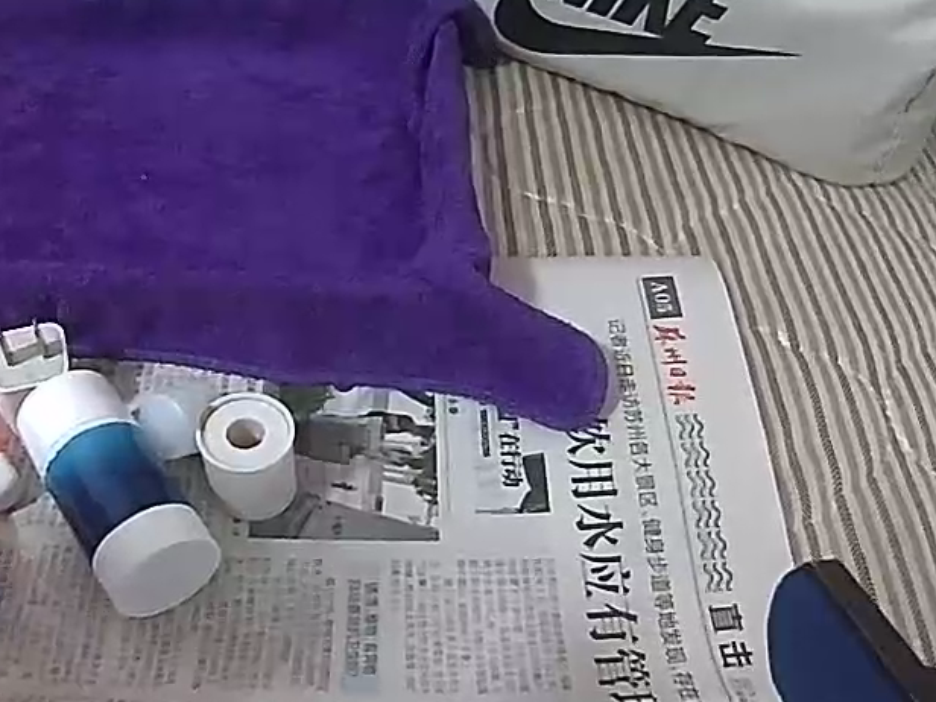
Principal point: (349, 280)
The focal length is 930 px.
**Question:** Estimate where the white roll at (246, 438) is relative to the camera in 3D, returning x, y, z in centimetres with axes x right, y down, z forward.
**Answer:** (-3.9, 4.5, 28.6)

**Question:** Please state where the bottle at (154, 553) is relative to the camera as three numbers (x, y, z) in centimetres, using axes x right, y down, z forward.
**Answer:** (-6.0, 7.1, 24.5)

